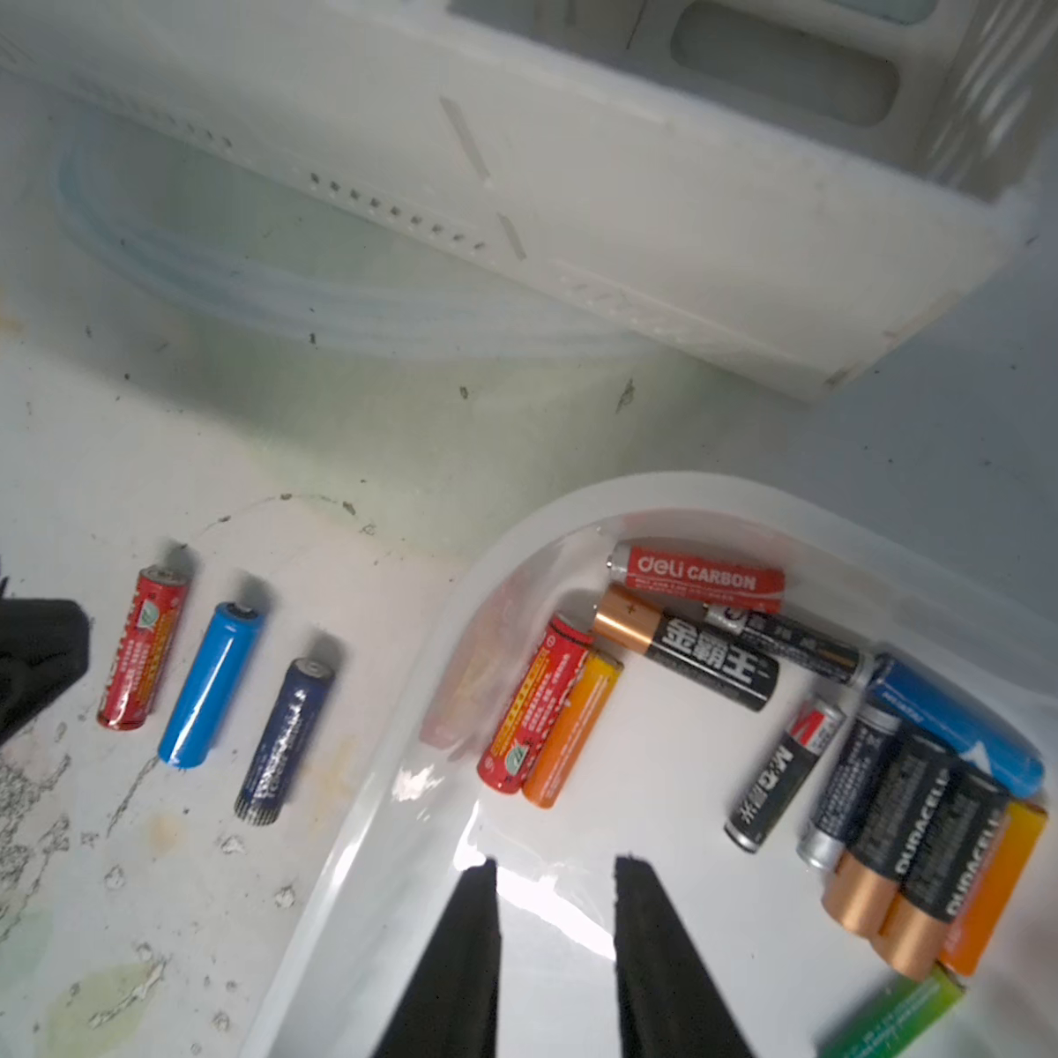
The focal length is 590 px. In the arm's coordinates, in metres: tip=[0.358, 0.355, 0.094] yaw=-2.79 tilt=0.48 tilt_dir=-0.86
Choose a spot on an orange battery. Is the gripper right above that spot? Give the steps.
Orange battery: pixel (583, 707)
Where the gripper would land: (584, 741)
Error right in the picture: about 0.000 m
Error up in the picture: about 0.009 m
Picture right, in the arm's axes = (cos(yaw), sin(yaw)) = (cos(-2.79), sin(-2.79)) = (-0.939, -0.344)
Picture up, in the arm's axes = (-sin(yaw), cos(yaw)) = (0.344, -0.939)
Move = error right * picture right + error up * picture up = 0.000 * (-0.939, -0.344) + 0.009 * (0.344, -0.939) = (0.003, -0.008) m
Target = tip + move = (0.358, 0.355) + (0.003, -0.008) = (0.361, 0.347) m
Distance to move = sqrt(0.003^2 + (-0.008)^2) = 0.009 m
Lined up (within 0.02 m)? 0.009 < 0.02, so yes
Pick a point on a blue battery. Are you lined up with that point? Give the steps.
Blue battery: pixel (230, 637)
Where the gripper would land: (584, 741)
Error right in the picture: about -0.108 m
Error up in the picture: about 0.023 m
Picture right, in the arm's axes = (cos(yaw), sin(yaw)) = (cos(-2.79), sin(-2.79)) = (-0.939, -0.344)
Picture up, in the arm's axes = (-sin(yaw), cos(yaw)) = (0.344, -0.939)
Move = error right * picture right + error up * picture up = -0.108 * (-0.939, -0.344) + 0.023 * (0.344, -0.939) = (0.109, 0.016) m
Target = tip + move = (0.358, 0.355) + (0.109, 0.016) = (0.467, 0.371) m
Distance to move = sqrt(0.109^2 + 0.016^2) = 0.110 m
Lined up (within 0.02 m)? 0.110 >= 0.02, so no
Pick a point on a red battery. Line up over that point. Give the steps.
Red battery: pixel (160, 592)
Where the gripper would land: (584, 741)
Error right in the picture: about -0.133 m
Error up in the picture: about 0.034 m
Picture right, in the arm's axes = (cos(yaw), sin(yaw)) = (cos(-2.79), sin(-2.79)) = (-0.939, -0.344)
Picture up, in the arm's axes = (-sin(yaw), cos(yaw)) = (0.344, -0.939)
Move = error right * picture right + error up * picture up = -0.133 * (-0.939, -0.344) + 0.034 * (0.344, -0.939) = (0.137, 0.014) m
Target = tip + move = (0.358, 0.355) + (0.137, 0.014) = (0.495, 0.369) m
Distance to move = sqrt(0.137^2 + 0.014^2) = 0.138 m
Already lined up (within 0.02 m)? 0.138 >= 0.02, so no
